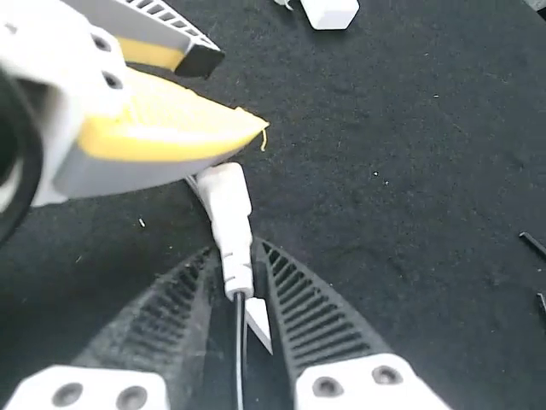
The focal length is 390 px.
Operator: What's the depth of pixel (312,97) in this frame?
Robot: That's 24.9 cm.
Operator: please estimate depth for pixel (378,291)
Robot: Somewhere near 21.0 cm.
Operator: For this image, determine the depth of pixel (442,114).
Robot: Looks like 27.3 cm.
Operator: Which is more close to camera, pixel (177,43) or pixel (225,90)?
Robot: Going with pixel (177,43).
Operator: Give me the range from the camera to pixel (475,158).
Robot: Around 26.5 cm.
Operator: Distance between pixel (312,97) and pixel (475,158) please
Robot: It's about 12.0 cm.
